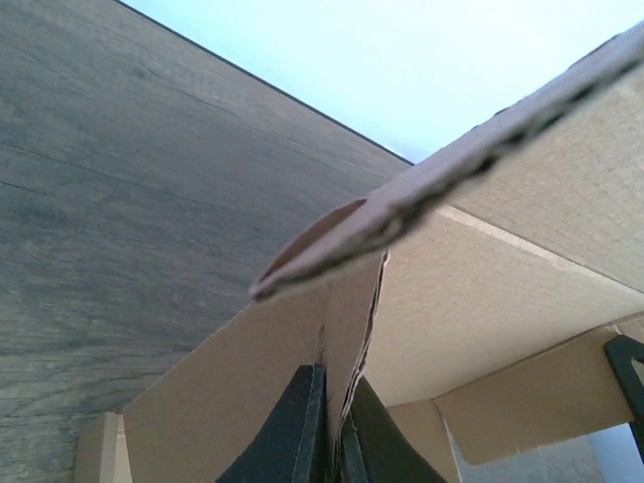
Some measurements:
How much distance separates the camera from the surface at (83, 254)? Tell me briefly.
Close to 26.9 cm.
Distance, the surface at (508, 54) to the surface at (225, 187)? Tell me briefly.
Estimated: 47.3 cm.
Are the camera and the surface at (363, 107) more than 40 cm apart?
yes
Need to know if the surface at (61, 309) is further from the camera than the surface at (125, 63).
no
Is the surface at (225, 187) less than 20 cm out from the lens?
no
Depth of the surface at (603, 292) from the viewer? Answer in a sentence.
Its depth is about 19.5 cm.
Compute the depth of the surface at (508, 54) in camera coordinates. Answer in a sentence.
Its depth is about 57.8 cm.
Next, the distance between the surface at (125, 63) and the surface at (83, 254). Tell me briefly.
approx 21.3 cm
